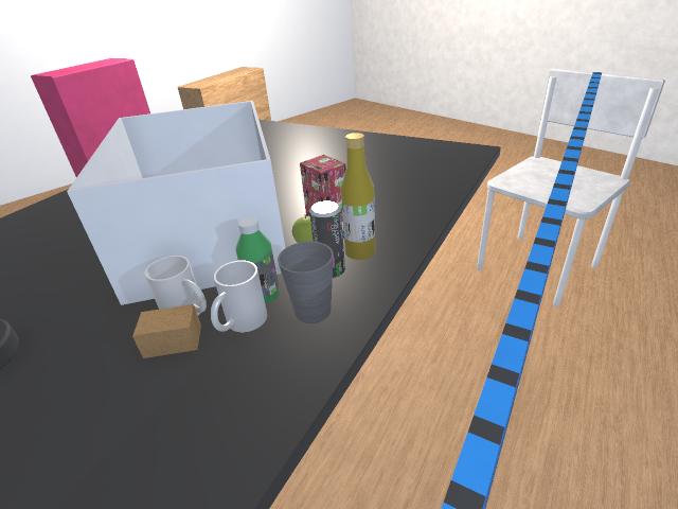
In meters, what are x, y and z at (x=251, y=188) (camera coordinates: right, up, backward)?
(-0.142, 0.107, -0.678)

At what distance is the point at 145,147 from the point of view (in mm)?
979

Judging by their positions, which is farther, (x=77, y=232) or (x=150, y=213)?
(x=77, y=232)

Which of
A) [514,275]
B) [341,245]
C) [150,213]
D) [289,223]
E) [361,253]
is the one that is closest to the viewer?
[150,213]

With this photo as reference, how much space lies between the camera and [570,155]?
625 mm

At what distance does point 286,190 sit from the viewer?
1081 mm

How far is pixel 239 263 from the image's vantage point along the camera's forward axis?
66.2cm

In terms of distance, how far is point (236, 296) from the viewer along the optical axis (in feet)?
2.03

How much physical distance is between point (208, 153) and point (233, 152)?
0.198 ft

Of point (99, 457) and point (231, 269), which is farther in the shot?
point (231, 269)

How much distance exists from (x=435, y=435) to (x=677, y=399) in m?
0.83

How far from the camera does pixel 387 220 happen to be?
0.92 m

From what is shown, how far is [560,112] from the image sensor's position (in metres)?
1.84

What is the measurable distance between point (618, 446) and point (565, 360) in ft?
1.14

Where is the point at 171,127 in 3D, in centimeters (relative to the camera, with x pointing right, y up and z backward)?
(-38.9, 29.3, -96.9)

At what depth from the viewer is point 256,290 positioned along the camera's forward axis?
0.64 m
